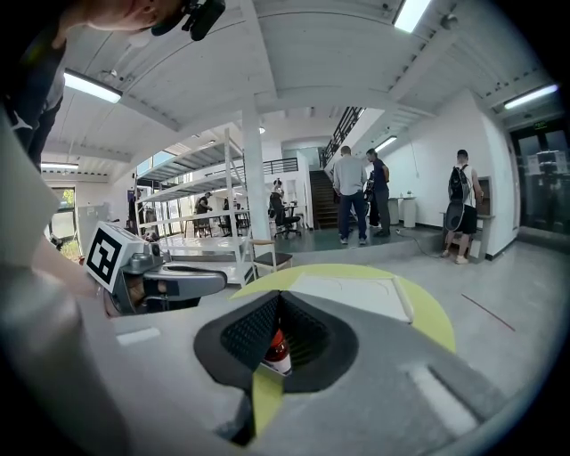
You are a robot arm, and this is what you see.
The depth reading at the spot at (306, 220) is 4.04 m.
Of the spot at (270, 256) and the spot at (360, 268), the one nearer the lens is the spot at (360, 268).
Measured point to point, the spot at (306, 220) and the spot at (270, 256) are 2.60 m apart.
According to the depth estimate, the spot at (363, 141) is 3.03 m from the camera.
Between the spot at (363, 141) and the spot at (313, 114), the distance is 5.00 m.
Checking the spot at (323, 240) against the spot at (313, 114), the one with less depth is the spot at (323, 240).
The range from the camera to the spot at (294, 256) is 2.03 m.
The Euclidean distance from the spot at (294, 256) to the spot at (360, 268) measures 1.58 m.
